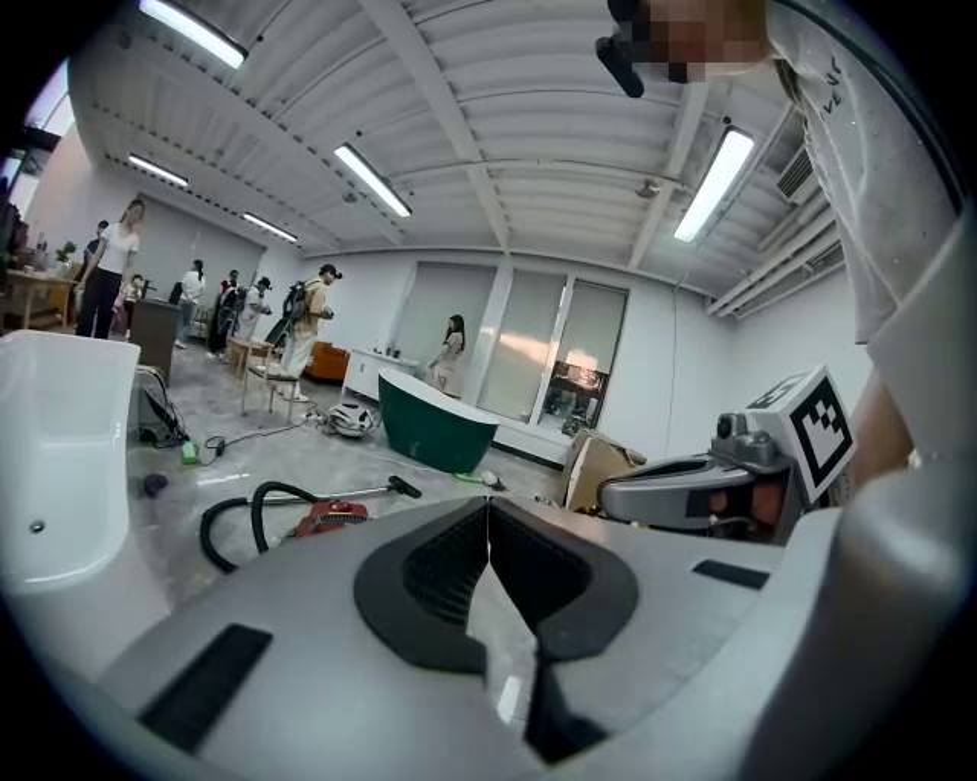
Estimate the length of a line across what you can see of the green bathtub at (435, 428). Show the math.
True span ≈ 103.7 cm
Opposite edges: (380, 402), (485, 453)
Span in pixels = √((485 - 380)² + (453 - 402)²) = 117 px
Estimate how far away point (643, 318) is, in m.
2.633
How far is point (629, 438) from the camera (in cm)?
259.9
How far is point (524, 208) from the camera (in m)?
2.331
